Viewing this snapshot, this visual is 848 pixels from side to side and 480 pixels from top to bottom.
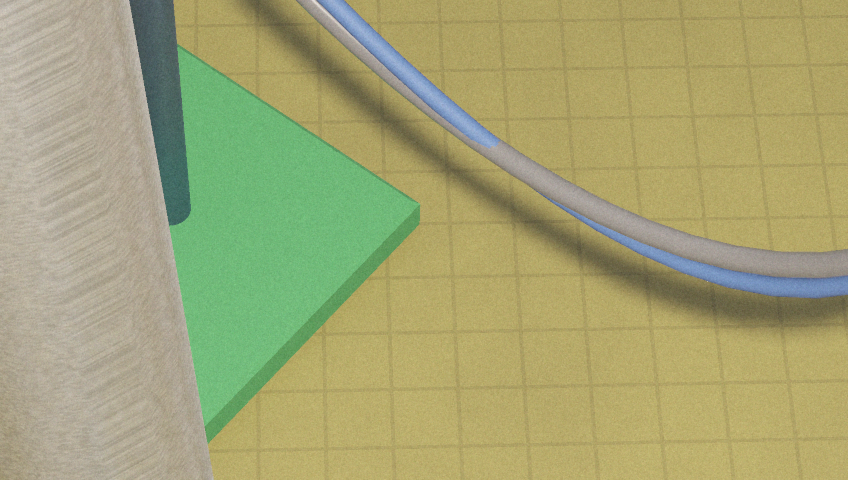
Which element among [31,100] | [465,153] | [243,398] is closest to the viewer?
[31,100]

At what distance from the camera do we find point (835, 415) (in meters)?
0.813

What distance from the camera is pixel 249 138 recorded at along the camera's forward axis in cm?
84.6

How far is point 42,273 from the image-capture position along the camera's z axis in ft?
1.379

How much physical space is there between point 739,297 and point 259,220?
14.7 centimetres

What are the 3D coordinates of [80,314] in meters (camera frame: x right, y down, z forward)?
(-0.054, 0.012, 0.431)

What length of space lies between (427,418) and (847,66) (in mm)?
189

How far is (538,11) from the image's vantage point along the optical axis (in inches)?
35.26

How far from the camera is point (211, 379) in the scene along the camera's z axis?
79.8 cm

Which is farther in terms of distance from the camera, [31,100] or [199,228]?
[199,228]

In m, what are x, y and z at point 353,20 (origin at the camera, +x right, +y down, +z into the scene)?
(-0.018, -0.054, 0.684)

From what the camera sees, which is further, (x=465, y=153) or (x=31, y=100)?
(x=465, y=153)

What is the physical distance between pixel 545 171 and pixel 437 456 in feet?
0.498

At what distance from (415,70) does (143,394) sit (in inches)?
9.52

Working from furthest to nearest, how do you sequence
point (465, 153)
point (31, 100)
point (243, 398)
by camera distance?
point (465, 153) → point (243, 398) → point (31, 100)

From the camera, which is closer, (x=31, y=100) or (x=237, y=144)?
(x=31, y=100)

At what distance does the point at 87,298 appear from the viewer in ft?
1.408

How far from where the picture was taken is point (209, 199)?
0.833 meters

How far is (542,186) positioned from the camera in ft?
2.215

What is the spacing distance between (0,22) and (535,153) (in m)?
0.498

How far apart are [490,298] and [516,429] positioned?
0.046m

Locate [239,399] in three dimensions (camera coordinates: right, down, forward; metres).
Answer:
(-0.054, 0.046, 0.802)

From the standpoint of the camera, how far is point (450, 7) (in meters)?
0.896
